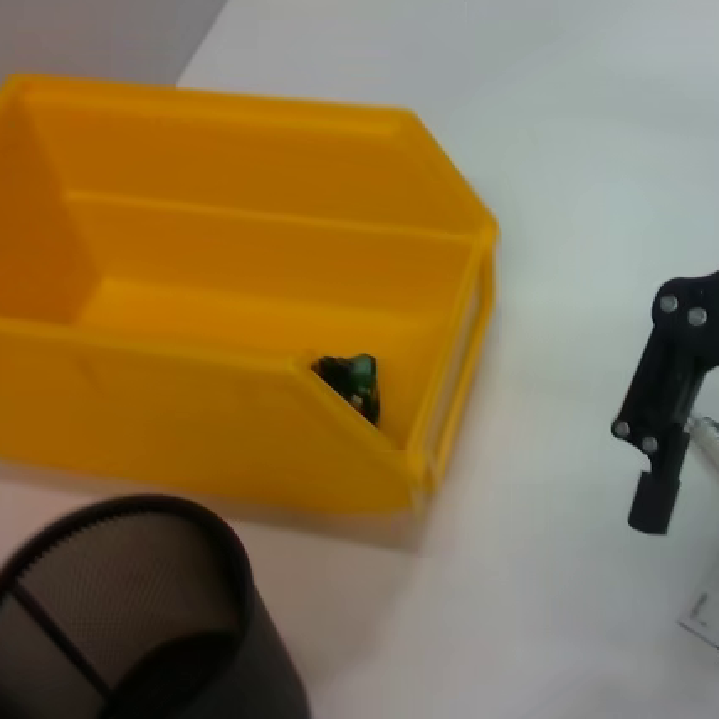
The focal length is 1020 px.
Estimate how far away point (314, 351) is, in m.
0.49
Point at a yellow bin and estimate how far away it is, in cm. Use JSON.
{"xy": [172, 249], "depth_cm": 50.1}
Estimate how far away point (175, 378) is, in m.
0.36
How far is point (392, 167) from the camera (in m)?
0.43
